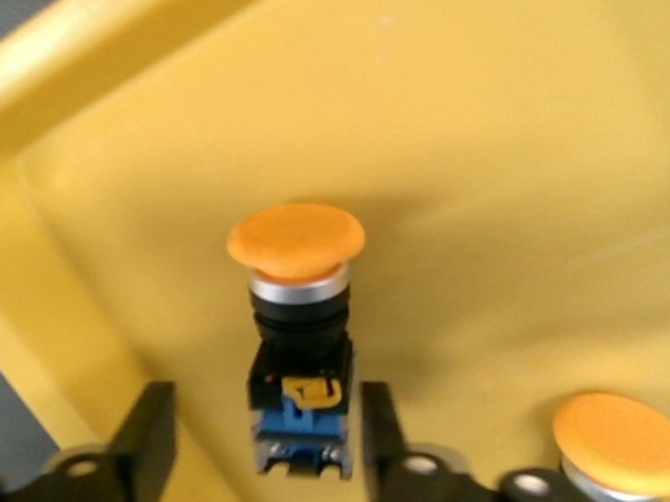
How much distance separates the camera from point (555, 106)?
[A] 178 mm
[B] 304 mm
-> A
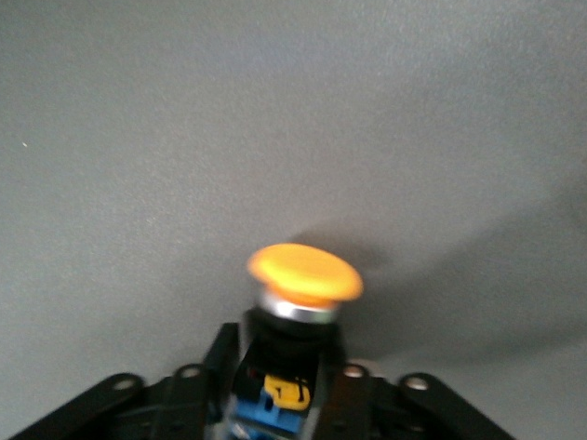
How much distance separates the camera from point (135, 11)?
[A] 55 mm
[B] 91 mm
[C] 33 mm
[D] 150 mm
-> D
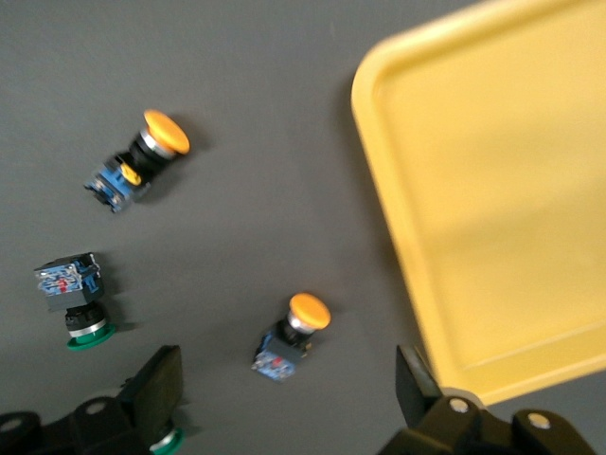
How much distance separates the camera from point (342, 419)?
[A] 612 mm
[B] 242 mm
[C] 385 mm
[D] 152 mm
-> C
